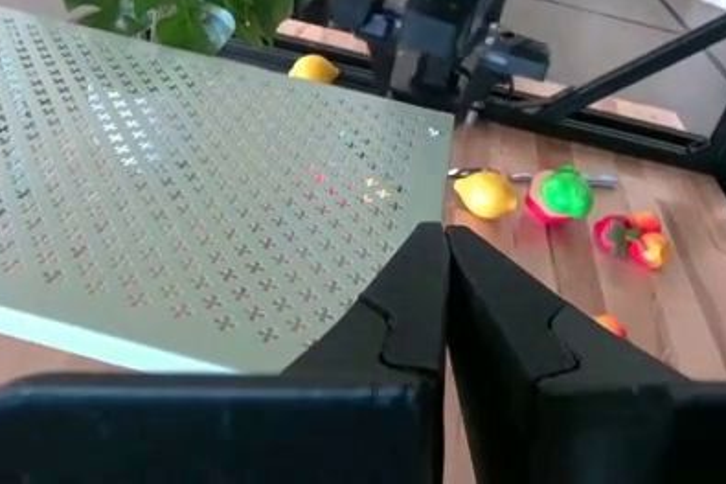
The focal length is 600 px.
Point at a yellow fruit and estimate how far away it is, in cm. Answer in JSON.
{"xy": [486, 192], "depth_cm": 54.5}
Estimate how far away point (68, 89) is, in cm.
32.3
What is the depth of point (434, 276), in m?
0.083
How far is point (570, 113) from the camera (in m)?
0.751
